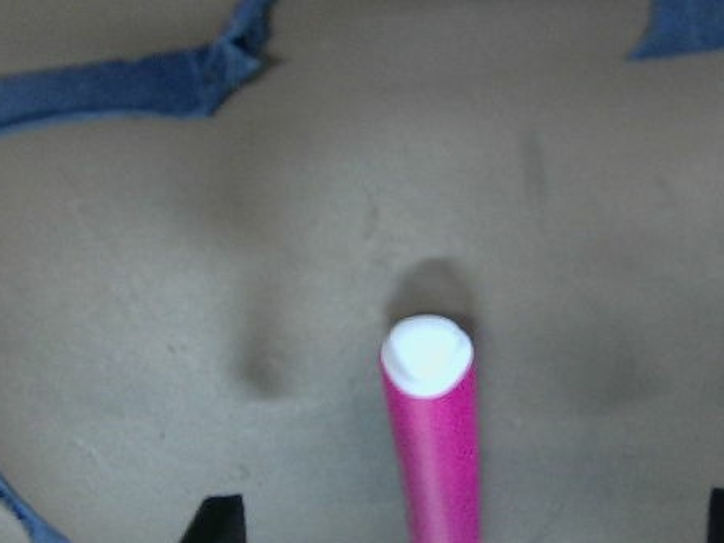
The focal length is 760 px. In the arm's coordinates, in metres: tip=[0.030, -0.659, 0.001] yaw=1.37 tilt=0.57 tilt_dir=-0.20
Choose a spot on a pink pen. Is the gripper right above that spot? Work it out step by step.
Pink pen: pixel (425, 354)
Going straight down, the gripper lands at: (473, 515)
Offset right in the picture ≈ -0.009 m
Offset up in the picture ≈ 0.054 m
Picture right, in the arm's axes = (cos(yaw), sin(yaw)) = (cos(1.37), sin(1.37)) = (0.199, 0.980)
Picture up, in the arm's axes = (-sin(yaw), cos(yaw)) = (-0.980, 0.199)
Move = offset right × picture right + offset up × picture up = -0.009 × (0.199, 0.980) + 0.054 × (-0.980, 0.199) = (-0.055, 0.002) m
Goal = tip + move = (0.030, -0.659) + (-0.055, 0.002) = (-0.025, -0.657) m
Distance to move = √((-0.055)² + 0.002²) = 0.055 m
Lined up (within 0.02 m)? 0.055 ≥ 0.02, so no
